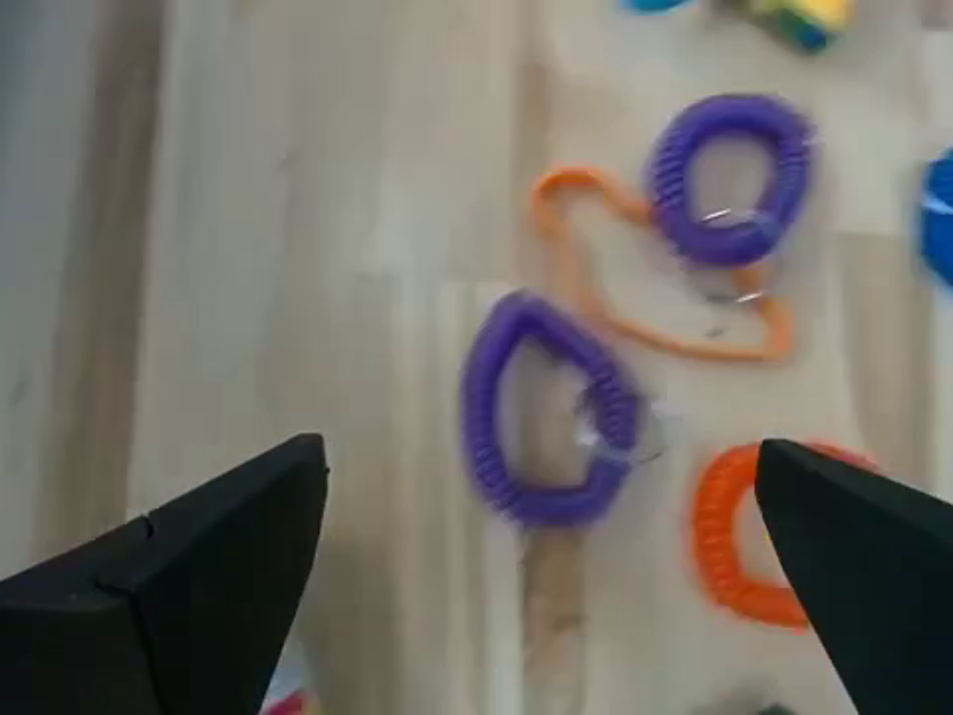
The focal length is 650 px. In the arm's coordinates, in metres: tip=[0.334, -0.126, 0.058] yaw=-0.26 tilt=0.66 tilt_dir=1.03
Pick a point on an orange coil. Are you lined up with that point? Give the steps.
Orange coil: pixel (745, 537)
Where the gripper would land, going straight down: (489, 493)
Gap right in the image ≈ 0.067 m
Gap up in the image ≈ -0.009 m
Image right, in the arm's axes = (cos(yaw), sin(yaw)) = (cos(-0.26), sin(-0.26)) = (0.966, -0.257)
Image up, in the arm's axes = (-sin(yaw), cos(yaw)) = (0.257, 0.966)
Move = gap right × image right + gap up × image up = 0.067 × (0.966, -0.257) + (-0.009) × (0.257, 0.966) = (0.062, -0.026) m
Target = tip + move = (0.334, -0.126) + (0.062, -0.026) = (0.396, -0.152) m
Distance to move = √(0.062² + (-0.026)²) = 0.067 m
Lined up (within 0.02 m)? 0.067 ≥ 0.02, so no
